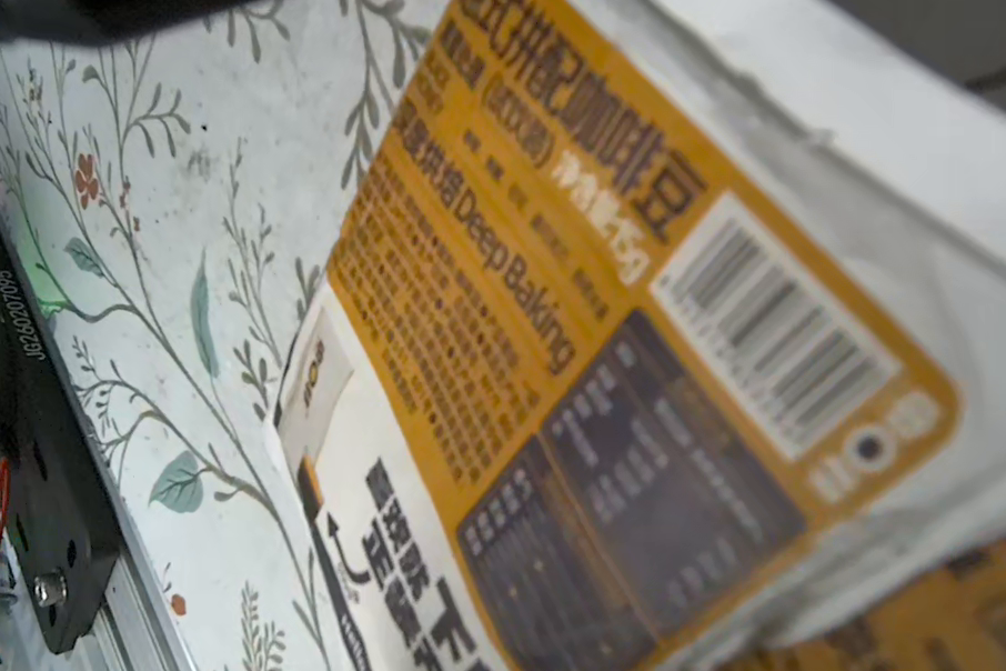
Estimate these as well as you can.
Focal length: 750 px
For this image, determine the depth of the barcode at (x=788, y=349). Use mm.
73 mm
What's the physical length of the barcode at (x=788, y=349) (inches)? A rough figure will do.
1 in
